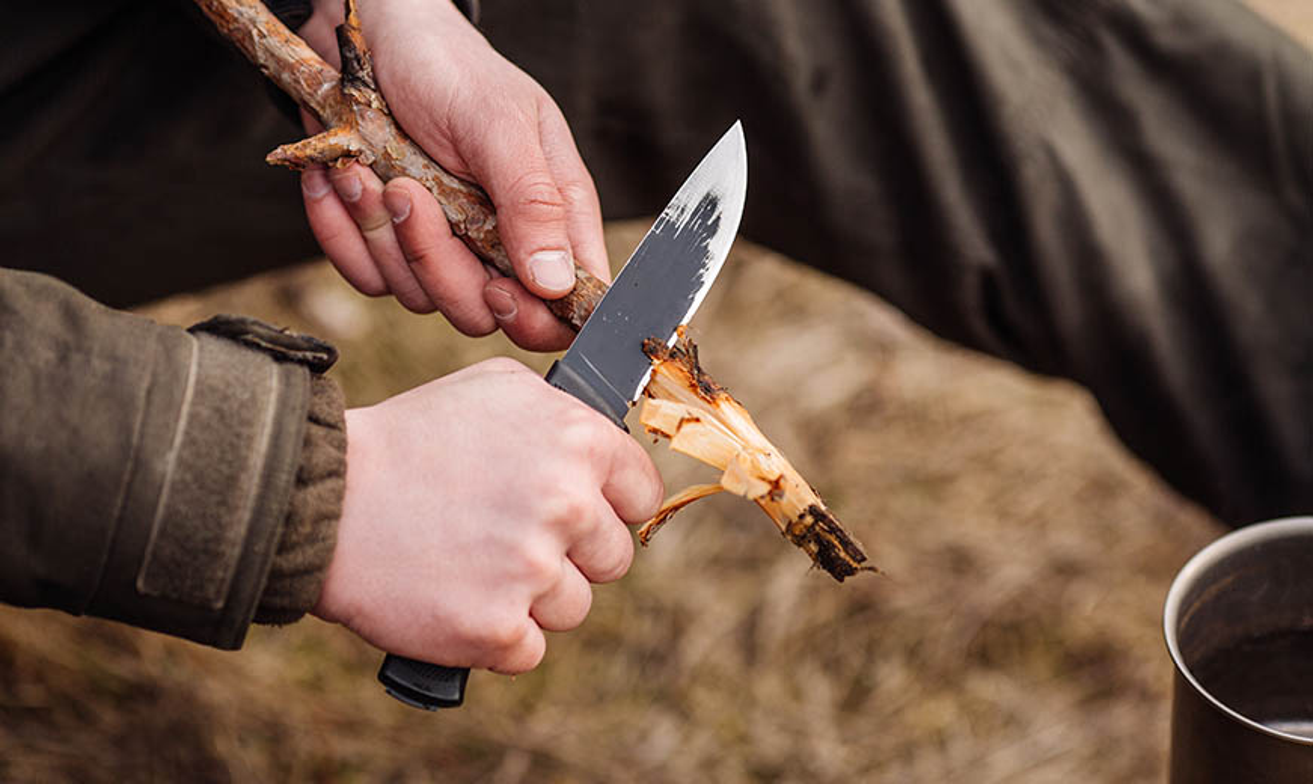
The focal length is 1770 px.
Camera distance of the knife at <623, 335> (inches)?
22.5 inches

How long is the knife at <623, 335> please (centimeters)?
21.5 centimeters

